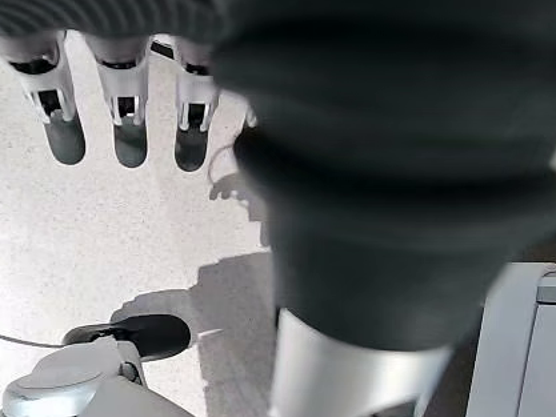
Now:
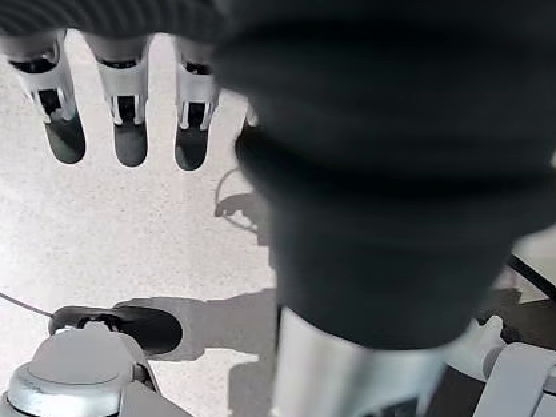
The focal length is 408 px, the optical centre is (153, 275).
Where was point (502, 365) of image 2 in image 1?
[496, 288]
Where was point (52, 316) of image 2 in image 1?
[63, 341]
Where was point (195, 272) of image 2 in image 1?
[188, 268]
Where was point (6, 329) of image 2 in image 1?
[22, 364]
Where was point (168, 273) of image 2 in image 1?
[163, 275]
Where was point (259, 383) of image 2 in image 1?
[273, 357]
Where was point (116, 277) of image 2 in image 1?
[115, 290]
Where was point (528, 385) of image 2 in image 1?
[524, 301]
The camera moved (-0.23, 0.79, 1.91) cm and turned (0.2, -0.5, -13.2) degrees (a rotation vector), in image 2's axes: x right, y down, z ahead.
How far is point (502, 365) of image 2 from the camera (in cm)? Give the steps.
In image 1: (496, 288)
Lens distortion: too large to triangulate
Depth ≈ 58.7 cm
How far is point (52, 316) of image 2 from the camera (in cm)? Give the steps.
In image 1: (63, 341)
Lens distortion: small
Without the rotation = (63, 341) rotated by (-0.2, 0.5, 13.2) degrees = (54, 320)
Disparity in y = 320 − 316 = 4 px, too small to triangulate
Depth ≈ 54.3 cm
